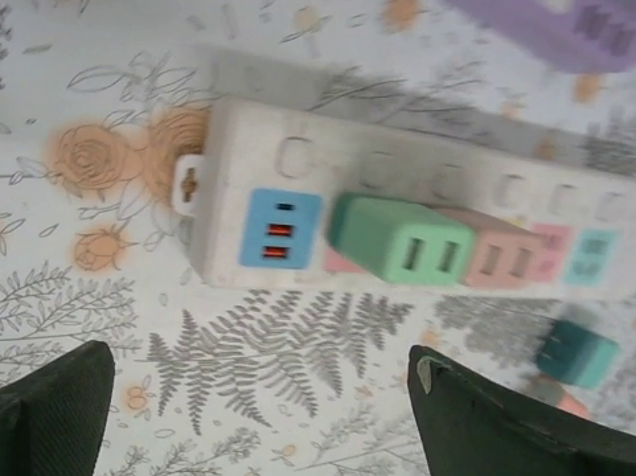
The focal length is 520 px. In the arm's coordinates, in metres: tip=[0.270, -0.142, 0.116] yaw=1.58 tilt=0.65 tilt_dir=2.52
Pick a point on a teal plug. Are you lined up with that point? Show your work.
Teal plug: pixel (398, 241)
Spot straight below the gripper: (167, 257)
Gap right in the picture ≈ 0.069 m
Gap up in the picture ≈ 0.018 m
Picture right, in the arm's axes = (cos(yaw), sin(yaw)) = (cos(1.58), sin(1.58)) = (-0.009, 1.000)
Picture up, in the arm's axes = (-sin(yaw), cos(yaw)) = (-1.000, -0.009)
Move = gap right × picture right + gap up × picture up = 0.069 × (-0.009, 1.000) + 0.018 × (-1.000, -0.009) = (-0.019, 0.069) m
Target = tip + move = (0.270, -0.142) + (-0.019, 0.069) = (0.251, -0.073) m
Distance to move = √((-0.019)² + 0.069²) = 0.072 m
Lined up (within 0.02 m)? 0.072 ≥ 0.02, so no
